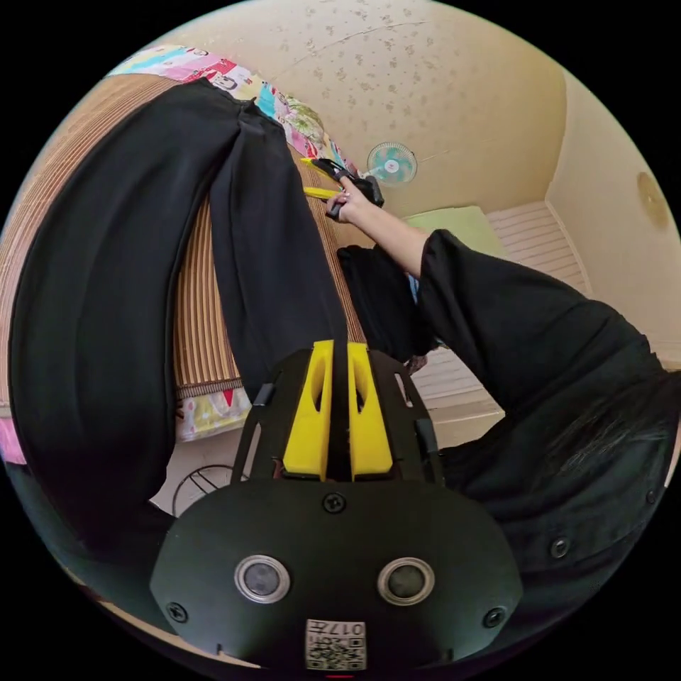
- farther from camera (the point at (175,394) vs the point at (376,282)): the point at (376,282)
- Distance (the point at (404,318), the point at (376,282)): 120 millimeters
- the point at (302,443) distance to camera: 68 millimeters
